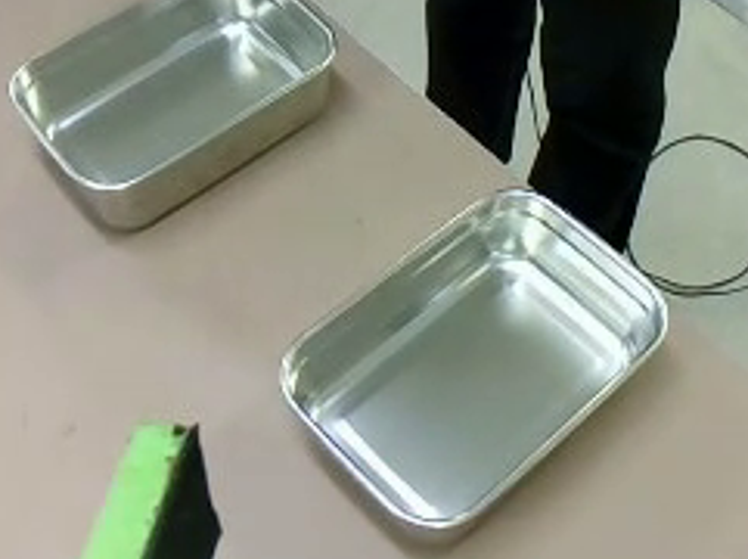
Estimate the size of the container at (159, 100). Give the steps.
True size ≈ 18.7 cm
Edges: (58, 163), (308, 7)
Size in pixels = sqrt((308 - 58)^2 + (163 - 7)^2) = 295 px
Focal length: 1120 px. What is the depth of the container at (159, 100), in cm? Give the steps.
Depth = focal length * true size / size in pixels = 1120 * 18.7 / 295 = 71.0 cm
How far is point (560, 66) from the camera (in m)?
1.248
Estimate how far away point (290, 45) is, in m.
0.718
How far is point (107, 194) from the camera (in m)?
0.616
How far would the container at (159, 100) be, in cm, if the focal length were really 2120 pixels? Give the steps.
Depth = focal length * true size / size in pixels = 2120 * 18.7 / 295 = 134.4 cm
